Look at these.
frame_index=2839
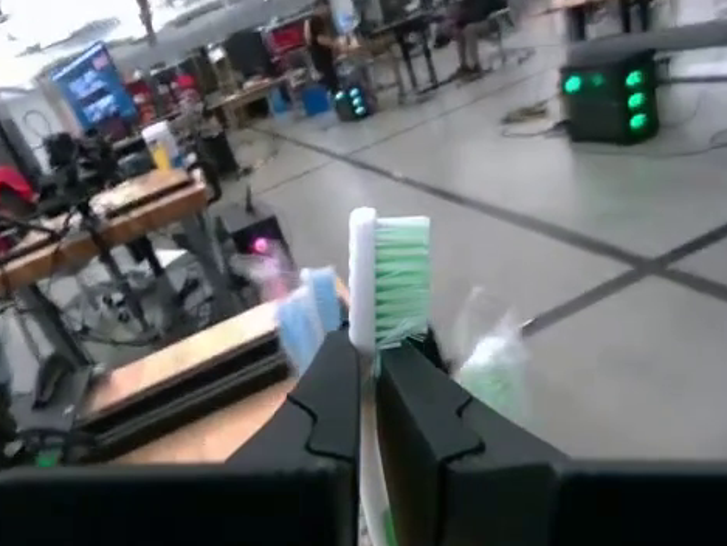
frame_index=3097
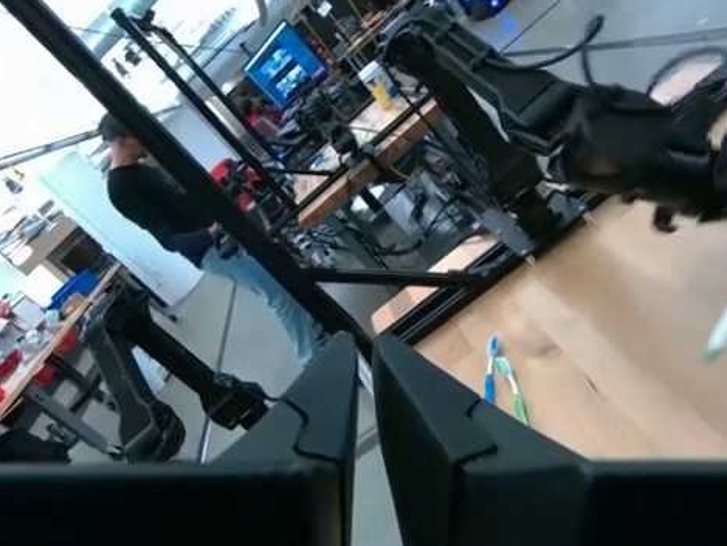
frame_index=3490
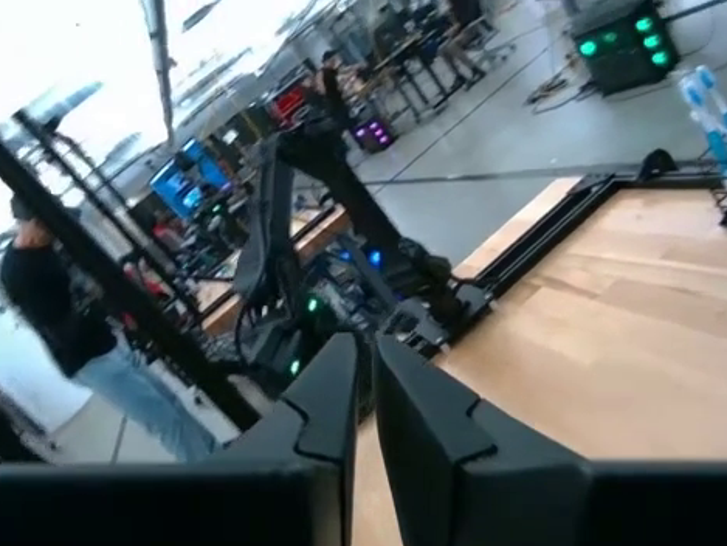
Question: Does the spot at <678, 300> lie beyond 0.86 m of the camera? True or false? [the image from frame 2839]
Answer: true

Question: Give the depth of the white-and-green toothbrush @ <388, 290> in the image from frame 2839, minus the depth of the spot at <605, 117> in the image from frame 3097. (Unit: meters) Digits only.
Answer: -0.35

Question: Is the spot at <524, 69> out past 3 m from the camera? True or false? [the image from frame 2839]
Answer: true

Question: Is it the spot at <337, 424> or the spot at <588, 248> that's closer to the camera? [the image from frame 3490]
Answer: spot at <337, 424>

